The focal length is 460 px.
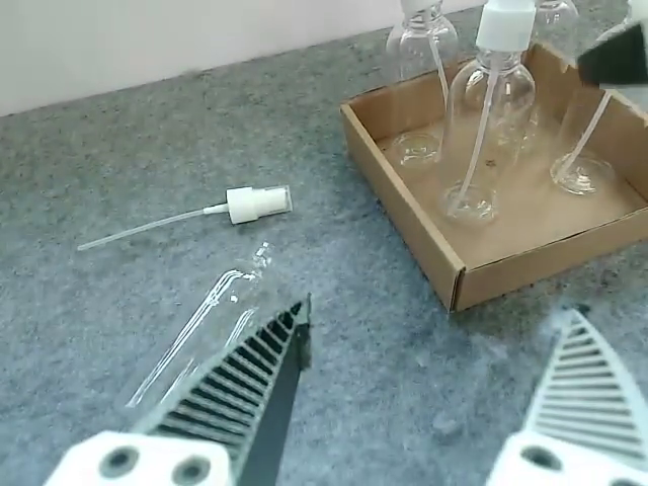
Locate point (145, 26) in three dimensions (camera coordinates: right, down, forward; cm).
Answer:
(-15.3, -18.4, 39.2)

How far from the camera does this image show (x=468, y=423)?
0.212 metres

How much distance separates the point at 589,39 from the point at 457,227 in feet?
0.764

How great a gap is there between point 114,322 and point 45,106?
0.862ft

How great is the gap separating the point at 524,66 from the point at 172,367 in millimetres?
314

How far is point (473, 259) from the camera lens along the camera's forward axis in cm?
26.4

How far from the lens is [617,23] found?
0.389m

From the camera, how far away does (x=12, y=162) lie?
37.3 centimetres

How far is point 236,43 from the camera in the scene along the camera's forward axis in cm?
41.9

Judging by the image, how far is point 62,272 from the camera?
296 millimetres

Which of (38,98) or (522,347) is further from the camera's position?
(38,98)

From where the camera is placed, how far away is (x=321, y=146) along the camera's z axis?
34.1cm

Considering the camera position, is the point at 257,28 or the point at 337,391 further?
the point at 257,28

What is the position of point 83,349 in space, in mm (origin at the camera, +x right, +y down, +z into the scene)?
(-136, 61, 260)

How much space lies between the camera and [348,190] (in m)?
0.310

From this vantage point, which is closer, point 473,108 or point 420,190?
point 473,108

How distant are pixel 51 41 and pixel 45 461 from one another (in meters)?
0.333

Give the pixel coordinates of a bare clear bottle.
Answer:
[196, 328]
